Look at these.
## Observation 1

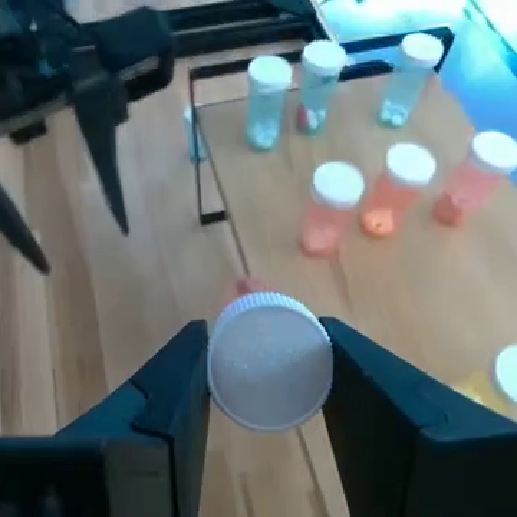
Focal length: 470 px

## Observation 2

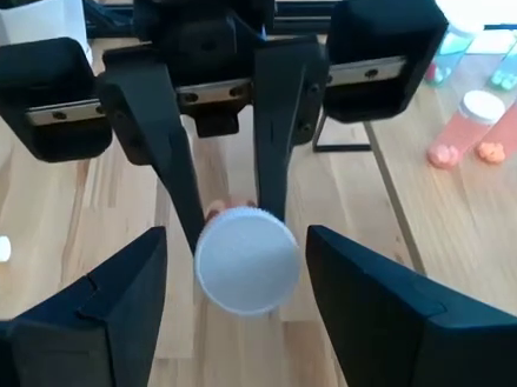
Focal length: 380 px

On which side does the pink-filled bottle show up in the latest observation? right
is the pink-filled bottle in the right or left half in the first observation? right
